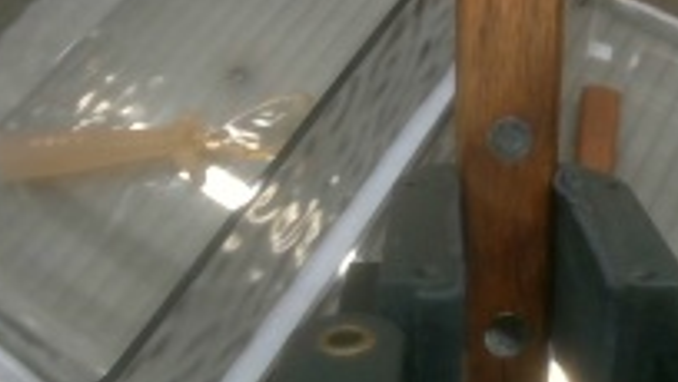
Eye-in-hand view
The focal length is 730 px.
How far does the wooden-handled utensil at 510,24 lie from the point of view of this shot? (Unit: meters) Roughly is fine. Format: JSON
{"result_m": 0.08}
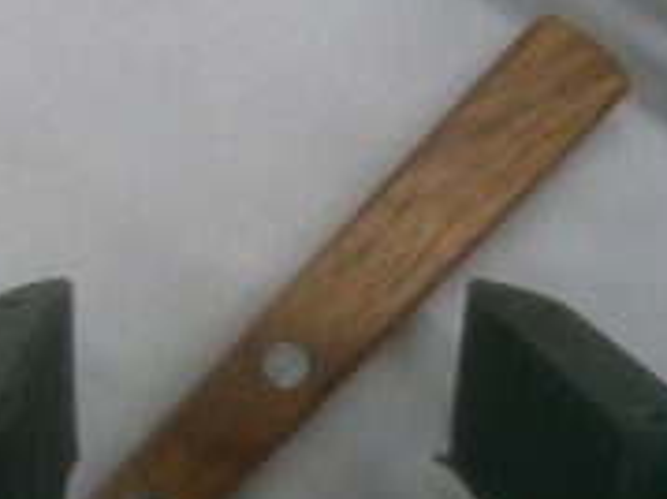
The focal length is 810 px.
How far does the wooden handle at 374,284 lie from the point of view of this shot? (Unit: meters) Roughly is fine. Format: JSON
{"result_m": 0.11}
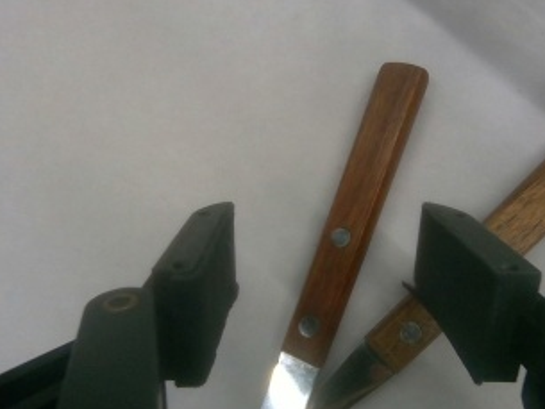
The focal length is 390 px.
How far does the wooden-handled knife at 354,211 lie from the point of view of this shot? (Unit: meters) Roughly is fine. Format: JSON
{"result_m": 0.12}
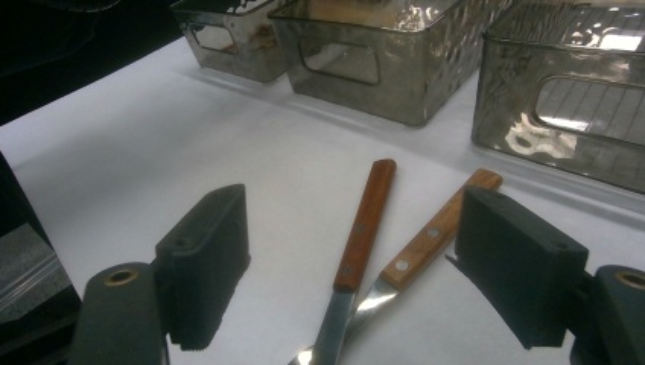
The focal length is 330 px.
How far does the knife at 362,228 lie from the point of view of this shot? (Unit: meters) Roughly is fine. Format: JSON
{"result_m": 0.19}
